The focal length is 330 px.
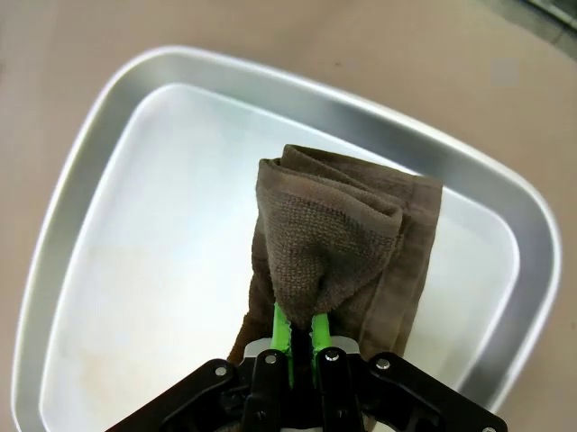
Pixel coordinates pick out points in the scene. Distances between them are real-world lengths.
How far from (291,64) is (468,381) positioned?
0.703ft

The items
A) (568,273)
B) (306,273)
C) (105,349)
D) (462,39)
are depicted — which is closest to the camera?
(306,273)

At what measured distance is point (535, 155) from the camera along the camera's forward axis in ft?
0.515

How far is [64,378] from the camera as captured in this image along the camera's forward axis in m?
0.196

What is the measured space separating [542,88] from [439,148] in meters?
0.106

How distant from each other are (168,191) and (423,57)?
0.179 metres

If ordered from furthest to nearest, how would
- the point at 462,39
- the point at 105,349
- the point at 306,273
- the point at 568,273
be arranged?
the point at 105,349
the point at 462,39
the point at 568,273
the point at 306,273

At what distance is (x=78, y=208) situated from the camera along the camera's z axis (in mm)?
194

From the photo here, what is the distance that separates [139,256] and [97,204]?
0.167ft

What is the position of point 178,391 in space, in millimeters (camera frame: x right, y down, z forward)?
(-31, 48, 82)

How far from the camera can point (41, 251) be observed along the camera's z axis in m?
0.180

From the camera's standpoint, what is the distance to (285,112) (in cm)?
18.1

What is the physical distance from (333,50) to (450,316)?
17.0 cm

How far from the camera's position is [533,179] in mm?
156

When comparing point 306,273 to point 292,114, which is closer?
point 306,273

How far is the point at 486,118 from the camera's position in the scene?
0.165 m

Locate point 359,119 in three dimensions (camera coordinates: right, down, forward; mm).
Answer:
(36, -53, 161)

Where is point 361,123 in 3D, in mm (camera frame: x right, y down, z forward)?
(37, -51, 163)

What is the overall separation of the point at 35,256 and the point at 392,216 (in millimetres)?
223

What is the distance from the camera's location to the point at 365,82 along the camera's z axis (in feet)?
0.590

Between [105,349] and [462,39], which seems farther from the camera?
[105,349]

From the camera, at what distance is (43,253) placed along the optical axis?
18.2cm
